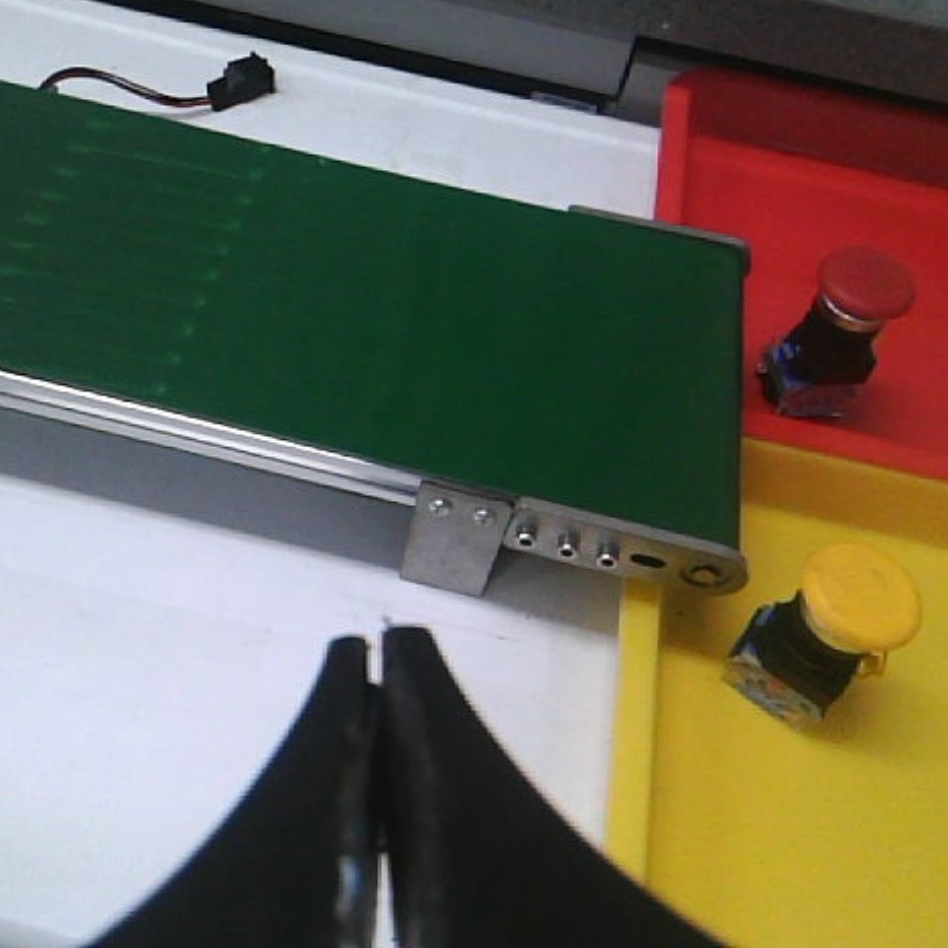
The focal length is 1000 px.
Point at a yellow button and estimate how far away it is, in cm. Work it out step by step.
Pixel: (857, 593)
Opposite edges: (802, 597), (918, 597)
Apparent size = 918 - 802 = 116 px
True size ≈ 3.6 cm
Distance = focal length × true size / apparent size = 1000 × 3.6 / 116 = 31.0 cm
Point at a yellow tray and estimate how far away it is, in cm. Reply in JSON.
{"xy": [871, 827], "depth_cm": 35.2}
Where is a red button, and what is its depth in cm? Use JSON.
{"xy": [867, 283], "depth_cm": 39.9}
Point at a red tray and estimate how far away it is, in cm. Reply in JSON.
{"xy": [790, 167], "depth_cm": 56.1}
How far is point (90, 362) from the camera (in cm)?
35.7
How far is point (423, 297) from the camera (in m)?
0.389
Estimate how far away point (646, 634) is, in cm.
35.9
